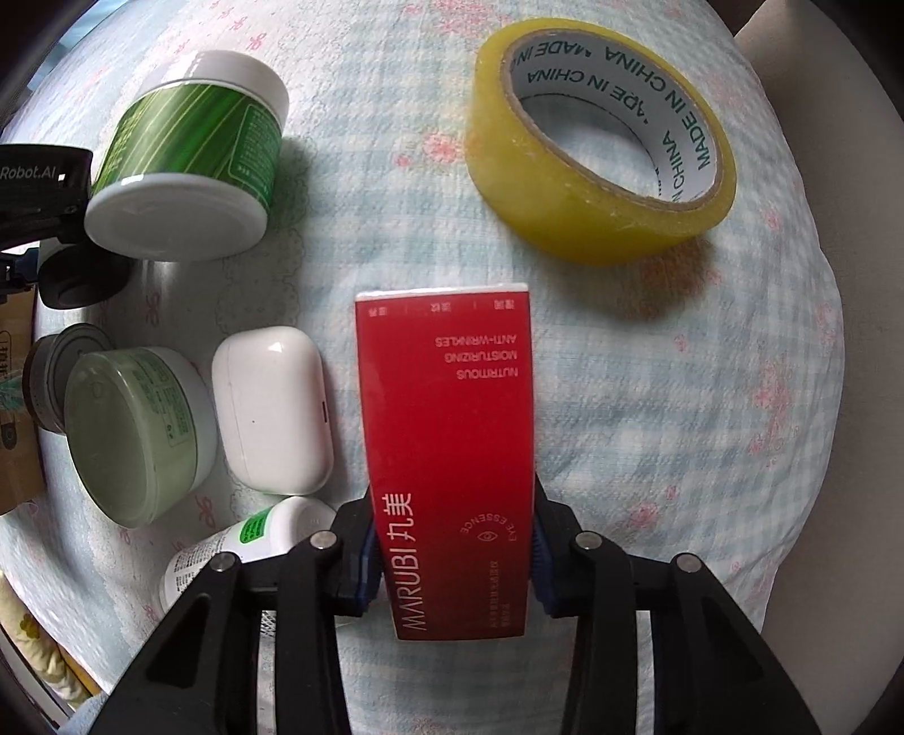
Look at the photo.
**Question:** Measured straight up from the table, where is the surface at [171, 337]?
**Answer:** 0mm

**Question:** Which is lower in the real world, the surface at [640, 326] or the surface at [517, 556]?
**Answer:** the surface at [640, 326]

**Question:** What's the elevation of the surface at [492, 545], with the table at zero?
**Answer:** 38mm

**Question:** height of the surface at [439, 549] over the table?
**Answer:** 38mm

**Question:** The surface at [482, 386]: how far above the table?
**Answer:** 39mm

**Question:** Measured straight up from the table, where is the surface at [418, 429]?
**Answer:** 38mm

